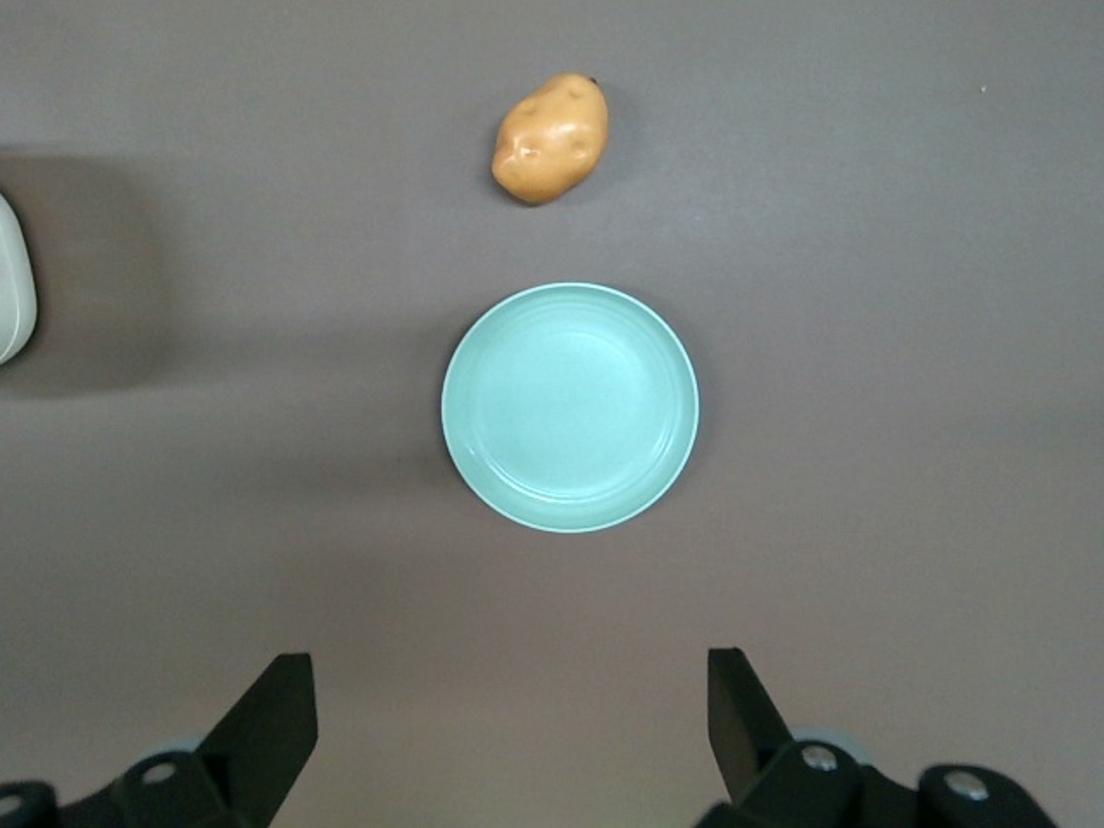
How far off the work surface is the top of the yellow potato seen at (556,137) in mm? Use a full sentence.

The top of the yellow potato seen at (556,137) is 45 millimeters above the work surface.

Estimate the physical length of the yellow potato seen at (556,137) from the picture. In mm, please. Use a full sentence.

The maximum extent of the yellow potato seen at (556,137) is roughly 90 millimeters.

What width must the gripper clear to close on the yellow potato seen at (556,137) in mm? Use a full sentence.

A grasp on the yellow potato seen at (556,137) requires a jaw opening of about 64 millimeters.

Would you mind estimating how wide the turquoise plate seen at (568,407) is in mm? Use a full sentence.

To fit around the turquoise plate seen at (568,407), the fingers should spread 199 millimeters.

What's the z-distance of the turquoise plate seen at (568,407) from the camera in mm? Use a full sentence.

From the viewpoint of this photo, the turquoise plate seen at (568,407) is 525 millimeters away.

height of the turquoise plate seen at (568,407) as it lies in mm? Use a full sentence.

The turquoise plate seen at (568,407) stands 17 millimeters high.

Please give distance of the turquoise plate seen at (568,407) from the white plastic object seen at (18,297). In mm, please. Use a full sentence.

The 3D distance between the turquoise plate seen at (568,407) and the white plastic object seen at (18,297) comes to 411 millimeters.

